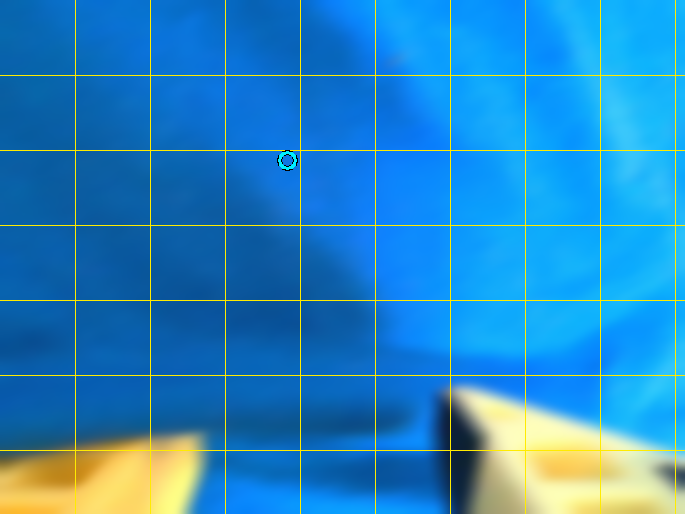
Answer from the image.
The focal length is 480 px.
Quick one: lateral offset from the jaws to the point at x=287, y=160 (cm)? left: 0.5
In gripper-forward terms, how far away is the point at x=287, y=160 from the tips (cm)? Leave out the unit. 1.8
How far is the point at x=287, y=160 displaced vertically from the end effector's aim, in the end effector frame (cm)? up: 4.5
